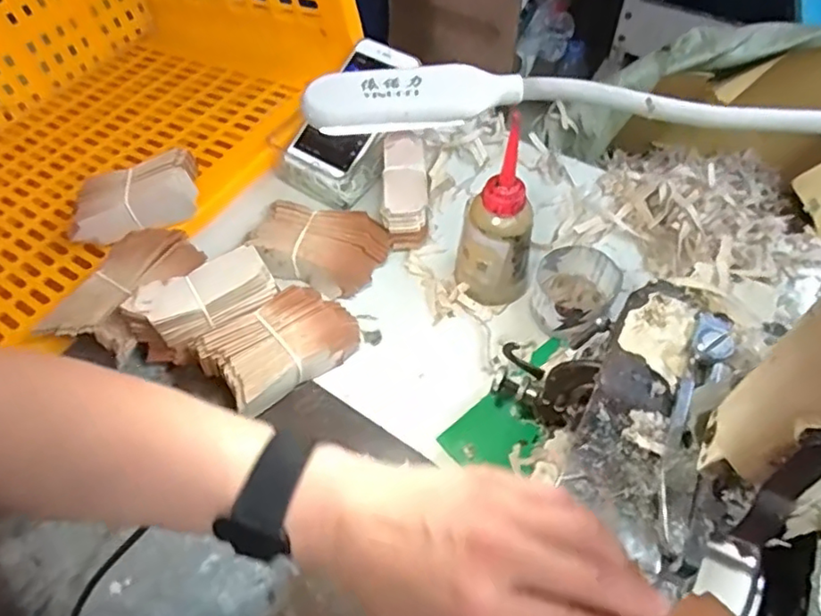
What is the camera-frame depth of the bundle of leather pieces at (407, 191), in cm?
59.5
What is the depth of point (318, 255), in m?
0.544
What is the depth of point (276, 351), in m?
0.484
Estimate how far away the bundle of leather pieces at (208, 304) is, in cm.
49.6
